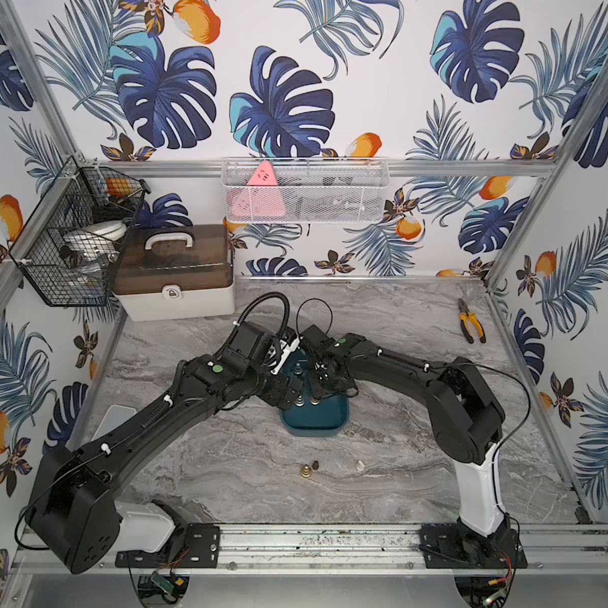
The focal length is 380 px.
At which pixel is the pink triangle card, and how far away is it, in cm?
(262, 190), 94.2 cm
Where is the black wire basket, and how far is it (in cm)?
(68, 249), 85.3 cm
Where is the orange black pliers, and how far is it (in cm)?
(466, 317), 113.5 cm
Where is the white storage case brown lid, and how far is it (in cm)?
(171, 271), 104.1 cm
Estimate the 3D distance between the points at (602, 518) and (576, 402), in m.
0.25
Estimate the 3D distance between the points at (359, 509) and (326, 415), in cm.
21.9
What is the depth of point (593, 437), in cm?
84.4
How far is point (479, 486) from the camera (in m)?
0.58
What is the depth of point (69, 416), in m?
0.95
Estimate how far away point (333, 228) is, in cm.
113.4
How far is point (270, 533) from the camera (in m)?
0.79
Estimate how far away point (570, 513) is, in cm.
80.7
